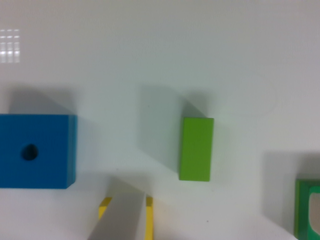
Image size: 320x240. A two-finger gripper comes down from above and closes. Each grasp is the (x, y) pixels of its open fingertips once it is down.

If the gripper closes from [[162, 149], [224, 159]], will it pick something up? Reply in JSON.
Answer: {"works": true}

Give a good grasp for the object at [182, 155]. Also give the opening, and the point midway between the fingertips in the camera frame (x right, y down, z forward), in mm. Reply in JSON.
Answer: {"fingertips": [[168, 145], [219, 148]], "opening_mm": 51, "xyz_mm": [34, 28, 307]}

